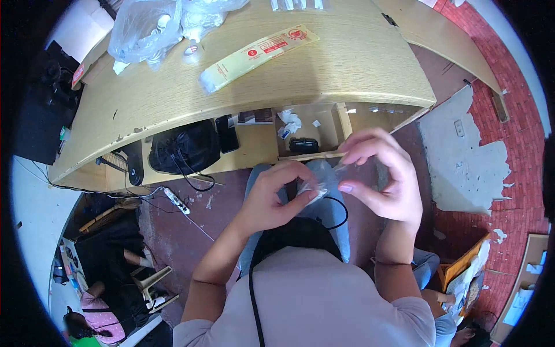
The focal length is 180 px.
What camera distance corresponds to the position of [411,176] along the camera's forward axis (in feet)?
0.53

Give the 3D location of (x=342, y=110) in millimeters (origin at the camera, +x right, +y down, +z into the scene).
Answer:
(262, -308, 740)

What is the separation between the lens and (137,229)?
1168 millimetres

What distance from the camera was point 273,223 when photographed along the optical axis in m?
0.24

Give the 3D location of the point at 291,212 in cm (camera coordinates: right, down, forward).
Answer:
(0.8, 4.7, 24.2)

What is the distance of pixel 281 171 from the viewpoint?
243 mm

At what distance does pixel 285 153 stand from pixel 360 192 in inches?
21.67

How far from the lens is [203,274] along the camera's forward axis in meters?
0.28

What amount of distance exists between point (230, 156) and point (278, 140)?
21.1cm

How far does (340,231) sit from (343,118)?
485 mm

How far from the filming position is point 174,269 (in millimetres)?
1124

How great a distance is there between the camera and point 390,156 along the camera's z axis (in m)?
0.15

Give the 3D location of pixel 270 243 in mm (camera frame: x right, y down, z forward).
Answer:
(-34, 155, 401)

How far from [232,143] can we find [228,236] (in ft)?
1.70

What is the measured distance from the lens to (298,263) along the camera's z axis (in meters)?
0.32

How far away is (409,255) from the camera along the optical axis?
0.27m
